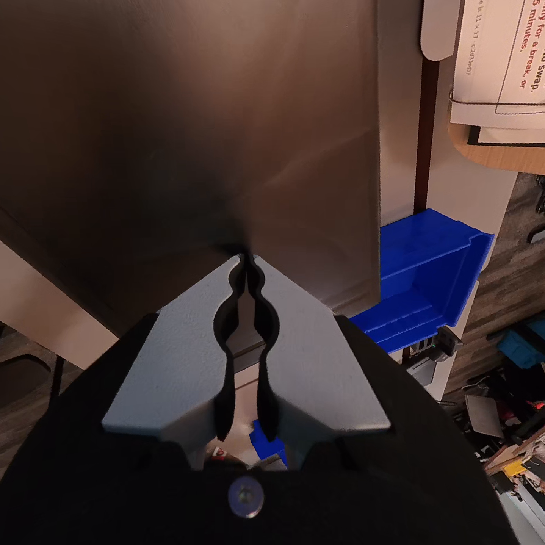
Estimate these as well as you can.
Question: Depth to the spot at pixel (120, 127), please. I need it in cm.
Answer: Around 10.1 cm

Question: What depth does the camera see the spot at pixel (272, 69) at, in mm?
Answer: Around 109 mm

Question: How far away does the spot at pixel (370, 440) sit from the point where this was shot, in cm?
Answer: Around 6.3 cm

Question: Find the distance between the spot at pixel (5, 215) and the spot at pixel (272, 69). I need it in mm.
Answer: Around 109 mm

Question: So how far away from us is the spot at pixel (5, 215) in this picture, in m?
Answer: Around 0.103 m

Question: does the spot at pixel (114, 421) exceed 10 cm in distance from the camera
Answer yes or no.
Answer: No

